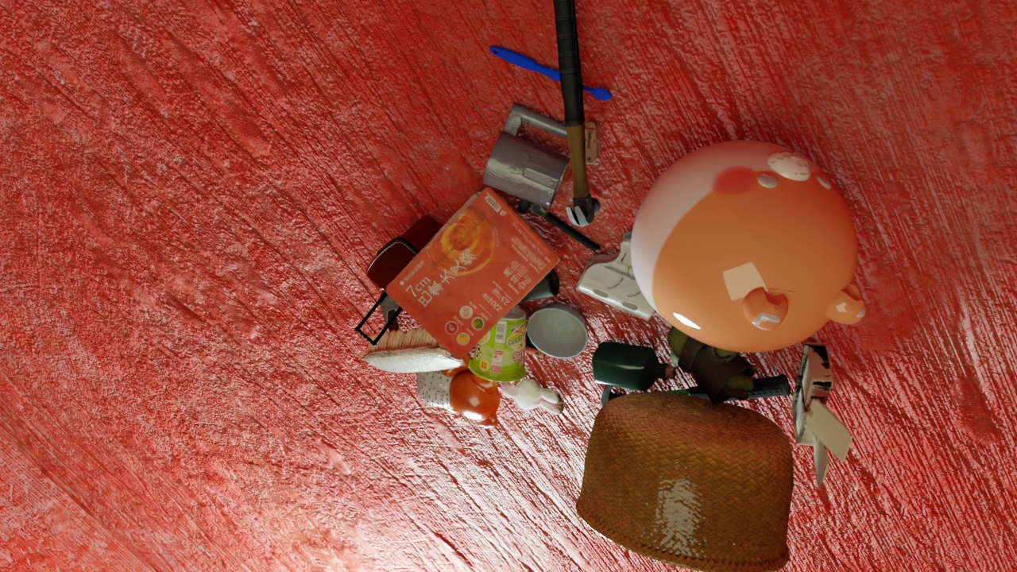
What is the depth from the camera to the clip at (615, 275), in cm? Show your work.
Opposite edges: (624, 234), (649, 318)
True size across the view ≈ 13.5 cm
Size in the image = √((649 - 624)² + (318 - 234)²) = 88 px
Focal length ≈ 730 px
Depth = focal length × true size / size in the image = 730 × 13.5 / 88 = 112.0 cm
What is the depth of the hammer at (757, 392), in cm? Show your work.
Opposite edges: (600, 398), (790, 385)
True size across the view ≈ 32.1 cm
Size in the image = √((790 - 600)² + (398 - 385)²) = 190 px
Depth = focal length × true size / size in the image = 730 × 32.1 / 190 = 123.3 cm
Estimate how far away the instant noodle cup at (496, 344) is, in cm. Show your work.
Opposite edges: (514, 307), (514, 381)
True size across the view ≈ 12.5 cm
Size in the image = 381 - 307 = 74 px
Depth = focal length × true size / size in the image = 730 × 12.5 / 74 = 123.3 cm
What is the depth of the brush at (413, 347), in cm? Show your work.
Opposite edges: (372, 366), (461, 359)
True size across the view ≈ 15.8 cm
Size in the image = √((461 - 372)² + (366 - 359)²) = 89 px
Depth = focal length × true size / size in the image = 730 × 15.8 / 89 = 129.6 cm
